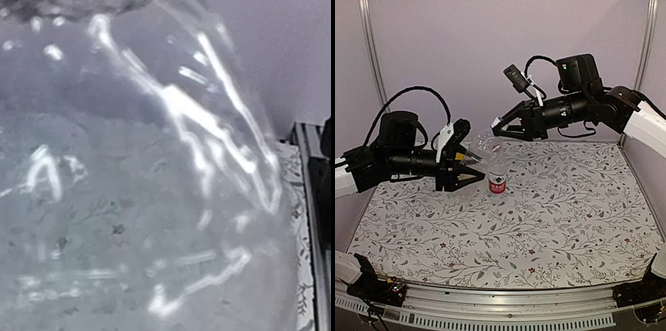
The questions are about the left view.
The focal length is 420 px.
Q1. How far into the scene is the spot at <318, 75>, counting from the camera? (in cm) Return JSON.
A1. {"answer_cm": 72.9}

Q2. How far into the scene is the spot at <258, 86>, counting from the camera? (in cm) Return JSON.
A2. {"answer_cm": 75.7}

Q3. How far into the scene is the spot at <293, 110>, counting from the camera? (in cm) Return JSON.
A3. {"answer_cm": 77.9}

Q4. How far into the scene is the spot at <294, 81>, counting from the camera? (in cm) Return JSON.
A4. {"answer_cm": 74.1}

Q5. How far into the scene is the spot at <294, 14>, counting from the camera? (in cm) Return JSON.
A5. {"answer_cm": 66.7}

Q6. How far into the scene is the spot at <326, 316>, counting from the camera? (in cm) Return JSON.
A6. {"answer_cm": 45.2}

